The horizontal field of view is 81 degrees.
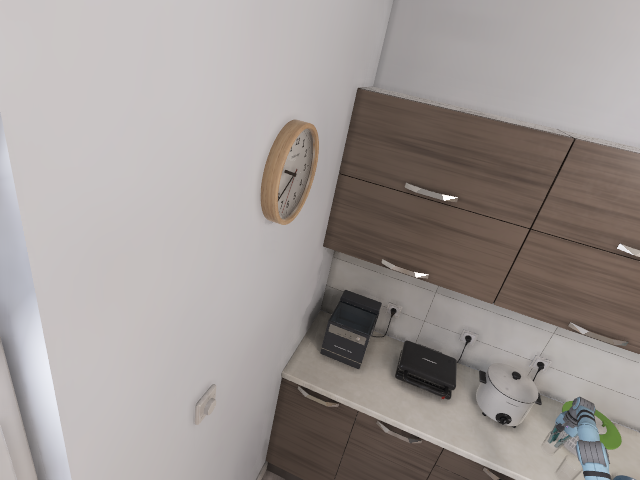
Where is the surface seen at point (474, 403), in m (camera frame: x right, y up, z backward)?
(0.812, -0.860, -1.956)

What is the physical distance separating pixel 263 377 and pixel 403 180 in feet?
3.428

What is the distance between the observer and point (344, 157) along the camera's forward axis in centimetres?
166.0

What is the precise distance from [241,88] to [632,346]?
5.985 feet

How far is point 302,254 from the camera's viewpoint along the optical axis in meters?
1.568

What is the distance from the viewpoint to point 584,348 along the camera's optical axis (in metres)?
1.931

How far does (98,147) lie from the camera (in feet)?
1.543

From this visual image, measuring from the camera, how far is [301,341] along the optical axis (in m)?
2.123

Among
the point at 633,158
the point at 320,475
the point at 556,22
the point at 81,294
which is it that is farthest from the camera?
the point at 320,475

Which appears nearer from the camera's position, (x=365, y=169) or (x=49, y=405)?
(x=49, y=405)

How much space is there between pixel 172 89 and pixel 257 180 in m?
0.387

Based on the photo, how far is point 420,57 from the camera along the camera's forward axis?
1.696 meters

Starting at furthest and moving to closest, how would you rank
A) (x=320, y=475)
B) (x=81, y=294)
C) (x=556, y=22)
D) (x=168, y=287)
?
1. (x=320, y=475)
2. (x=556, y=22)
3. (x=168, y=287)
4. (x=81, y=294)

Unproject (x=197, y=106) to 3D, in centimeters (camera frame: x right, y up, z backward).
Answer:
(-20.6, 22.5, -62.6)

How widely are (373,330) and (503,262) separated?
848 mm

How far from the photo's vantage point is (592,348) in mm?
1917

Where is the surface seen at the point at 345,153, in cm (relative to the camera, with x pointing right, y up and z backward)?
(11.3, 38.4, -165.2)

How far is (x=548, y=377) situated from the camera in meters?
2.058

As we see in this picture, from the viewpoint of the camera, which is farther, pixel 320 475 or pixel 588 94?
pixel 320 475

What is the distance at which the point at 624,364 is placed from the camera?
1.893 meters

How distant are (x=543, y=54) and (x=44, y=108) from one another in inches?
70.37

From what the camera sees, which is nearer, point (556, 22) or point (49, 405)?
point (49, 405)

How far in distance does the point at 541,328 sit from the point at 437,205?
97.9cm
